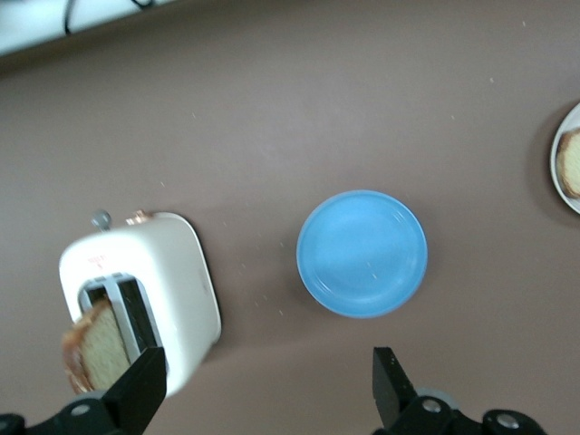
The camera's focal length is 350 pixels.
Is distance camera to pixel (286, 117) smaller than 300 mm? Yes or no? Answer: No.
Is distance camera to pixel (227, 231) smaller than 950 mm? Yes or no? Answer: Yes.
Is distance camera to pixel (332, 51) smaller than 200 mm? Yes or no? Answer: No.
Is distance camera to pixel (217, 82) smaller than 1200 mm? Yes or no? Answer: Yes.
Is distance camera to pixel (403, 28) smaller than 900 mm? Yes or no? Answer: Yes.
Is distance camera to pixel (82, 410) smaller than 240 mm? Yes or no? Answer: Yes.
